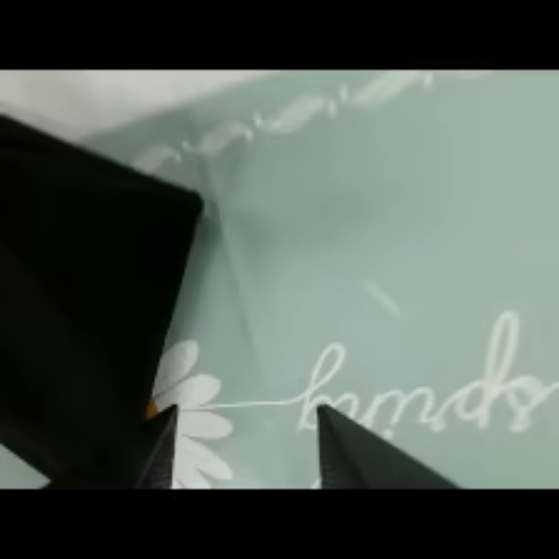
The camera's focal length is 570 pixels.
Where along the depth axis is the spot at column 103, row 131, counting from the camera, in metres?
0.271
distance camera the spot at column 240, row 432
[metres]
0.271
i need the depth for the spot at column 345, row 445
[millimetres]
159
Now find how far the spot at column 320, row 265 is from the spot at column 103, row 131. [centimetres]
12.4
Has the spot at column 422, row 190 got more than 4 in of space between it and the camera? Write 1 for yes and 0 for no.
1
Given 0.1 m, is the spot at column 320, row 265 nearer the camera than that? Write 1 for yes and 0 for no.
0
